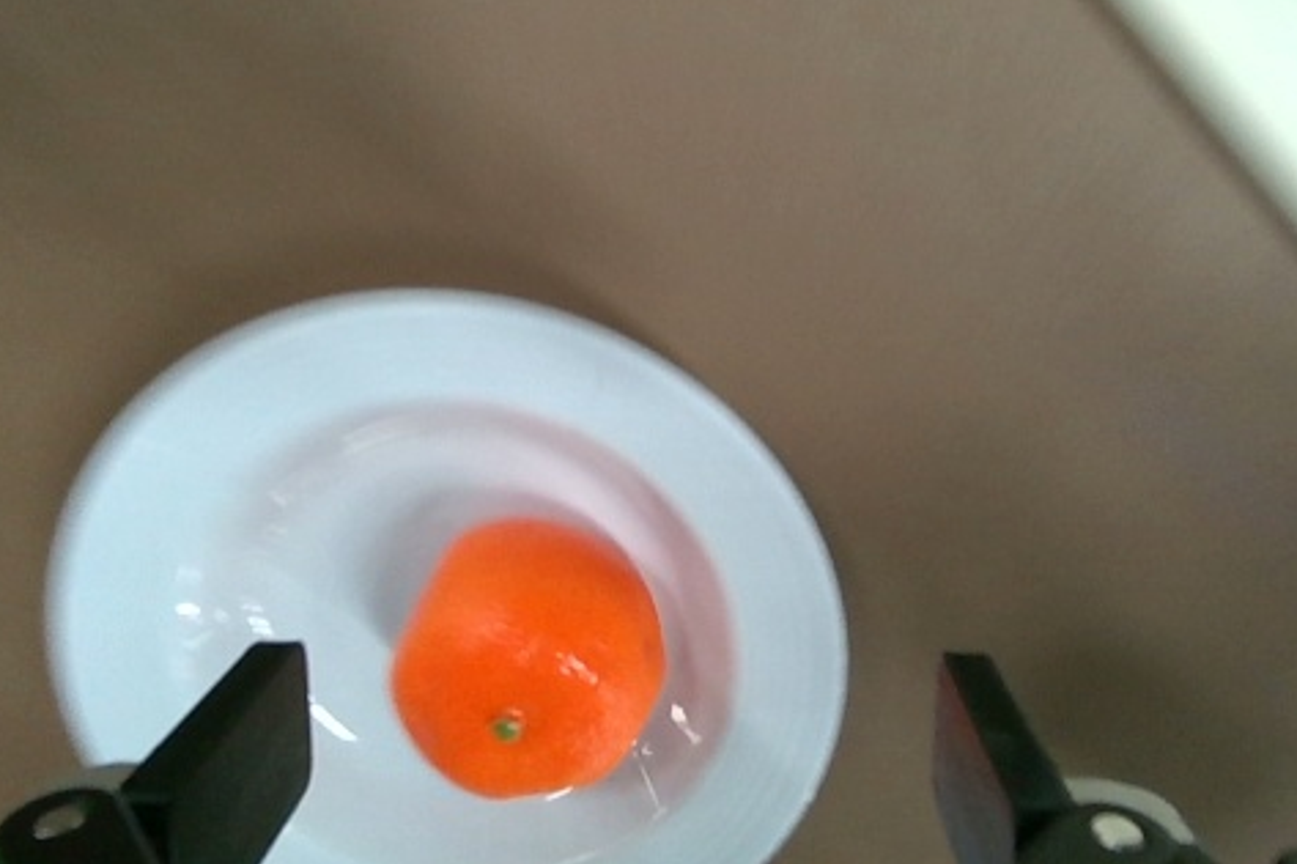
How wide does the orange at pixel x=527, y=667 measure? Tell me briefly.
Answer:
Roughly 6.4 centimetres.
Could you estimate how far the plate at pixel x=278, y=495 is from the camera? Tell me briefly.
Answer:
Looks like 29.5 centimetres.
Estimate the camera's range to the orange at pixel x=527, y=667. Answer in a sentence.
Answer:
Its depth is about 24.8 centimetres.
